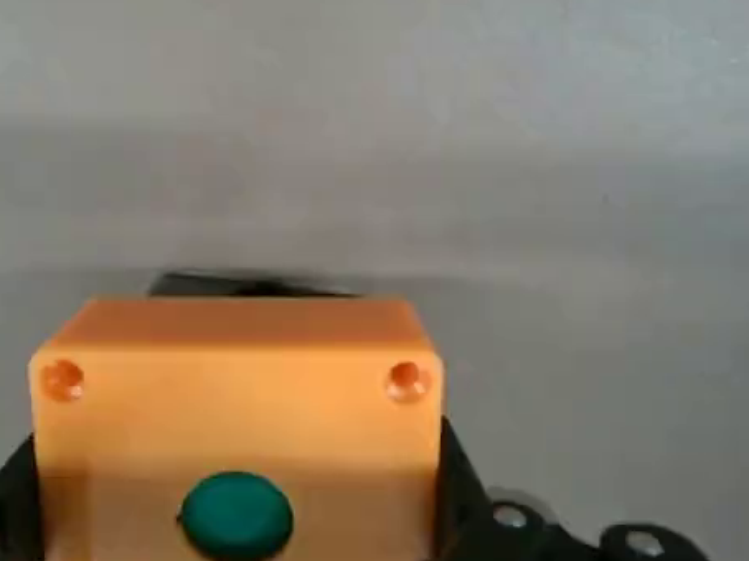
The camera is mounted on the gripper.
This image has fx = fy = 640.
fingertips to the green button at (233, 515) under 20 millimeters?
No.
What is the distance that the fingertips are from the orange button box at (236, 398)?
43 millimeters.
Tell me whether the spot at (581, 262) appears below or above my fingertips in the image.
Above.
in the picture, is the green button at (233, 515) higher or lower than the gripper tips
Lower.
